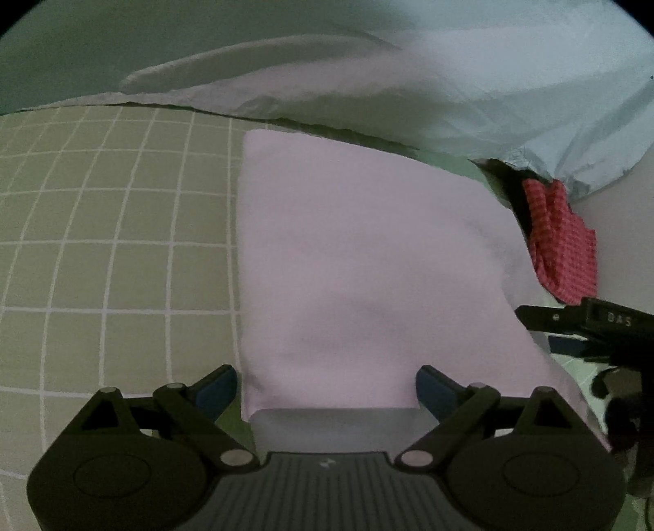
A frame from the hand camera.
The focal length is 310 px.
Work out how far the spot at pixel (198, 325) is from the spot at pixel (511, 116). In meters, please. about 0.448 meters
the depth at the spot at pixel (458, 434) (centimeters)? about 6.8 centimeters
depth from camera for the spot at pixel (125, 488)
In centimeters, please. about 4.2 centimeters
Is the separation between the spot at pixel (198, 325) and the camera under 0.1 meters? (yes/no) no
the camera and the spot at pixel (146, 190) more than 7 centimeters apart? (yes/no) yes
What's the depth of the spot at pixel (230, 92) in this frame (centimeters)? about 23.3 centimeters
